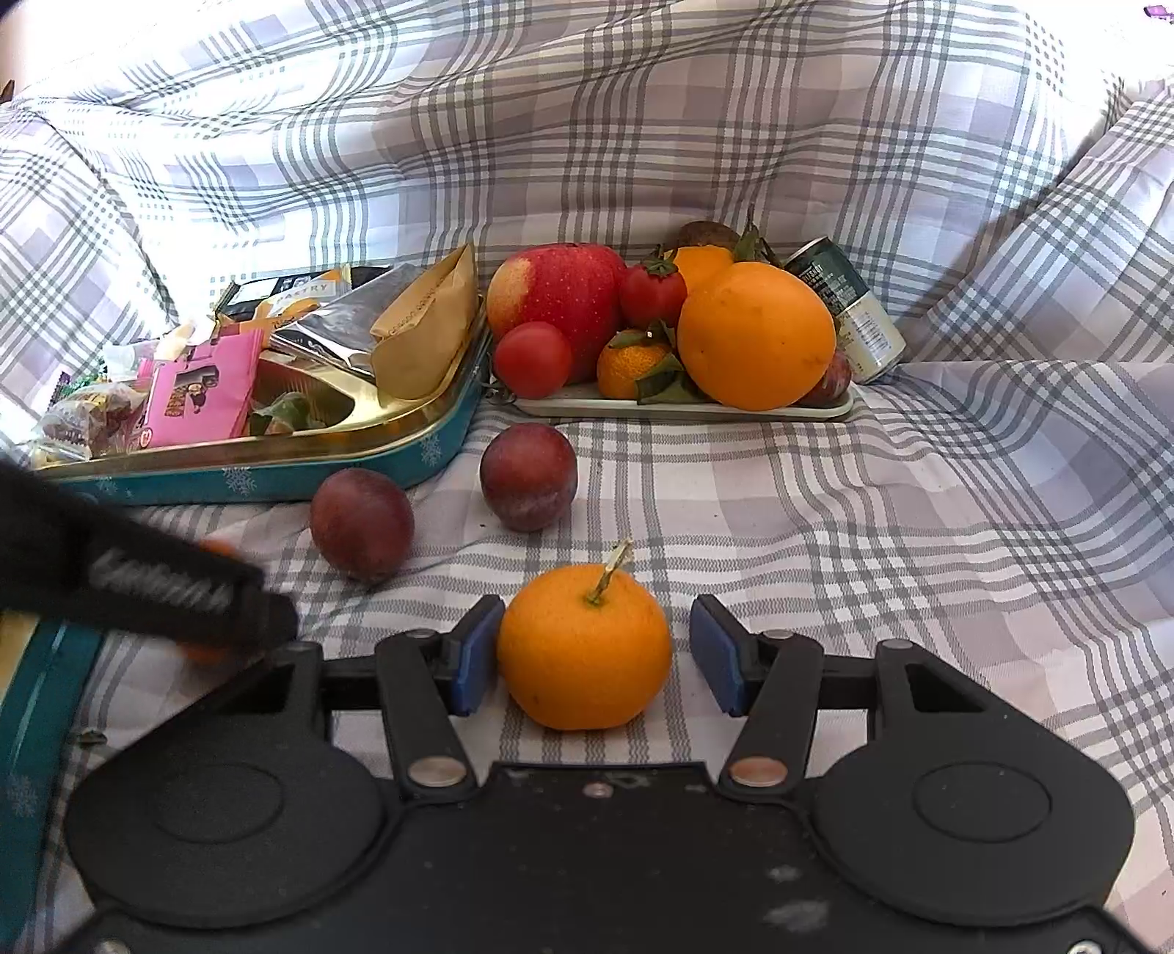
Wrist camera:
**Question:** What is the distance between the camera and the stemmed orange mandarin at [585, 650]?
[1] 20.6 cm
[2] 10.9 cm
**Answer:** [2]

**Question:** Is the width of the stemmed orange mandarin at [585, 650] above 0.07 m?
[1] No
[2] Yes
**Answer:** [1]

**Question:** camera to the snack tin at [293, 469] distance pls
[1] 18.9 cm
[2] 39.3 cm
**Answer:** [1]

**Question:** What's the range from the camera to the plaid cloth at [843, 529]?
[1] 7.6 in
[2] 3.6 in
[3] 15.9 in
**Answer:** [1]

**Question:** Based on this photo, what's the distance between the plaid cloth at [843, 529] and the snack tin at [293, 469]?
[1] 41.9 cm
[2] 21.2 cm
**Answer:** [2]

